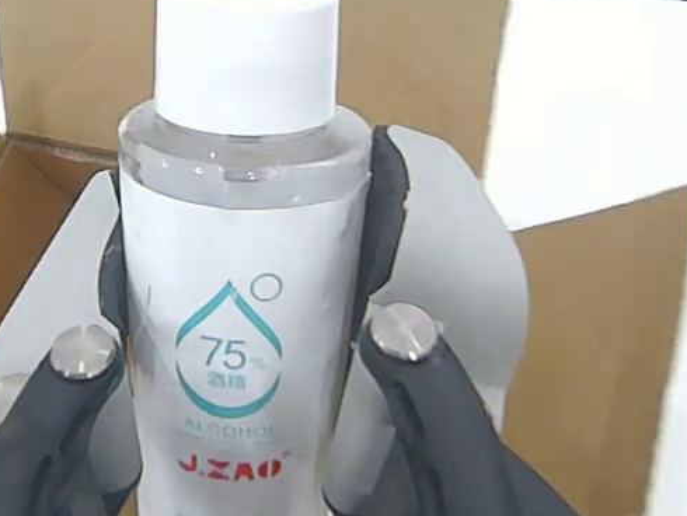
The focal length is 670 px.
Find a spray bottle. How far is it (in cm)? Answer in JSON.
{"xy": [247, 166], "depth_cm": 9.4}
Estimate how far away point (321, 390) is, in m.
0.112
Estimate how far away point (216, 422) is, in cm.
10.8
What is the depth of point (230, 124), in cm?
9.8
